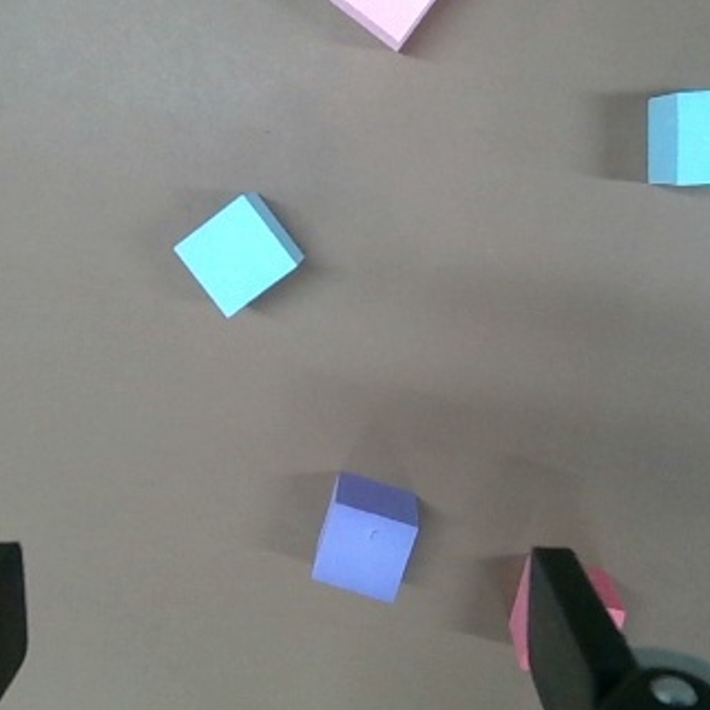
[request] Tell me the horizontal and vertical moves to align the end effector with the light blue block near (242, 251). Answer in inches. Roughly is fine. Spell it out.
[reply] left two inches; up two inches
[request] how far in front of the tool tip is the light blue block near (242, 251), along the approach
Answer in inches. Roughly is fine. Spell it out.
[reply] sixteen inches
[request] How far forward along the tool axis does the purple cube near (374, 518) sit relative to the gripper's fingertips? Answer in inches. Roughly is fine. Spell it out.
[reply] sixteen inches
